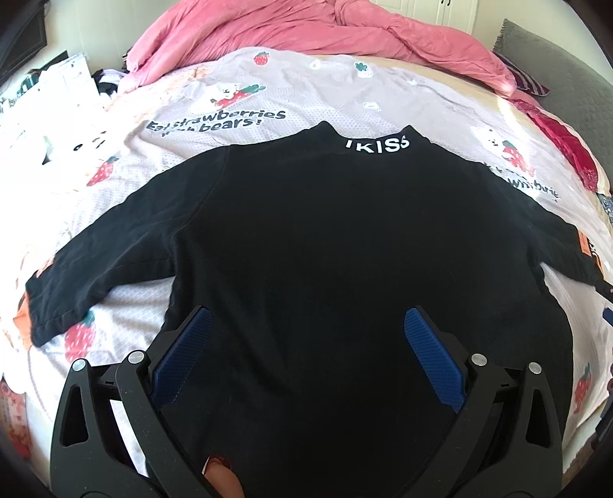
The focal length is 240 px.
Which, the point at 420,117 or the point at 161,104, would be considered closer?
the point at 420,117

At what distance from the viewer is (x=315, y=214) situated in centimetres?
20.8

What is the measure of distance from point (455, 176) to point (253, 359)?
304 mm

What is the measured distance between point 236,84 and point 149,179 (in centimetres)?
30.2

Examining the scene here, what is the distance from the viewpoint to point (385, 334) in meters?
0.16

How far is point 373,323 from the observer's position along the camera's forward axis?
0.16 m

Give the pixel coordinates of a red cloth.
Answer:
[567, 149]

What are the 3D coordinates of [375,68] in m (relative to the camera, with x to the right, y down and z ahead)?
(0.185, -0.468, 0.481)

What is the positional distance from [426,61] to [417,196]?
943mm

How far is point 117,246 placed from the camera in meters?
0.19

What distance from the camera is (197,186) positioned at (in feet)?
0.74

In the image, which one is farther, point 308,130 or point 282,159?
point 308,130

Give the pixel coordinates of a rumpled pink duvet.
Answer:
(307, 31)

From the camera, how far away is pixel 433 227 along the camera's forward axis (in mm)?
209

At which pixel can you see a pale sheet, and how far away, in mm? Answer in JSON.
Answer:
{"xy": [160, 160], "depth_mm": 257}

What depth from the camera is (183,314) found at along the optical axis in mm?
148

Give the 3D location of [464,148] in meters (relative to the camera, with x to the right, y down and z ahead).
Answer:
(0.270, -0.163, 0.313)

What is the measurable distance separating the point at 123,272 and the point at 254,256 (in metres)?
0.12

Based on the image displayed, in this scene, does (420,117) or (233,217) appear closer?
(233,217)

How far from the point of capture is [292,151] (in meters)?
0.26
